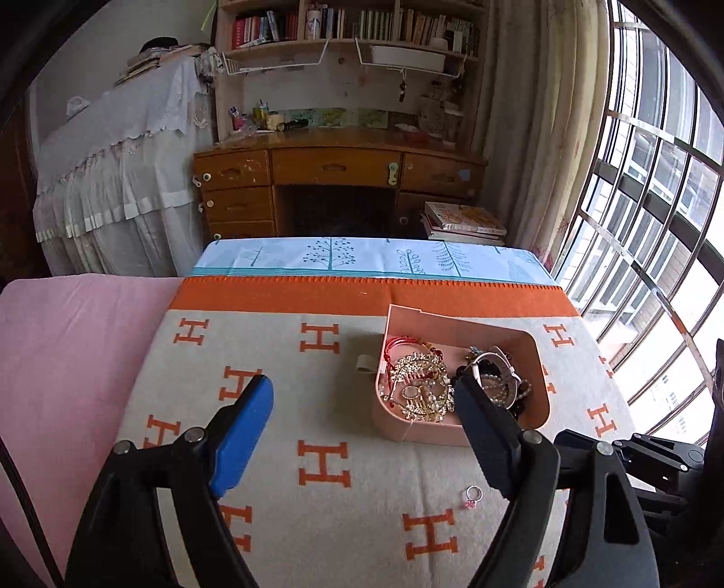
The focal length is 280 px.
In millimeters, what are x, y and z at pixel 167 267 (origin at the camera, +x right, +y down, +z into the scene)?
(-941, -191, 1114)

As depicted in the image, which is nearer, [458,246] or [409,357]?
[409,357]

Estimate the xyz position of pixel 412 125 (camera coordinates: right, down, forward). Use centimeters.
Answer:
(28.2, -96.8, 123.9)

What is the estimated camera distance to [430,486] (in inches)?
8.00

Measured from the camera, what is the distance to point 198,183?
940mm

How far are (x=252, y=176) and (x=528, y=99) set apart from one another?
1046 millimetres

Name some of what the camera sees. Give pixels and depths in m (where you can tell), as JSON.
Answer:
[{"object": "red bracelet", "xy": [404, 344]}, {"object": "gold hair comb", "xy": [421, 384], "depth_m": 0.266}, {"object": "pink tray", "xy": [534, 357], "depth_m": 0.262}, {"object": "pink sheet", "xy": [68, 361]}, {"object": "barred window", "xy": [655, 225]}, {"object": "pink stone", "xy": [471, 492], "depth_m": 0.196}]

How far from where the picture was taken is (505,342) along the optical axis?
0.30 meters

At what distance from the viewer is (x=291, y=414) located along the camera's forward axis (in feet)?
0.82

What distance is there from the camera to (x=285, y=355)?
302 millimetres

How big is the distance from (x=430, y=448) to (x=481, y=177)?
41.21 inches

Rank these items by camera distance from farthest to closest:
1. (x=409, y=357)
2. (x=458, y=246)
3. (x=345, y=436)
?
(x=458, y=246) → (x=409, y=357) → (x=345, y=436)

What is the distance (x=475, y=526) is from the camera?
0.17 m

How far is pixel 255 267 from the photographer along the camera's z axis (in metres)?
0.42

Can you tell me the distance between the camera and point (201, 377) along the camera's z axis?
0.27 metres

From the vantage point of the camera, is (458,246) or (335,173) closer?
(458,246)

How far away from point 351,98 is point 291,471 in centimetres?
155.3

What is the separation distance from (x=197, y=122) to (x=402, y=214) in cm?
103.5
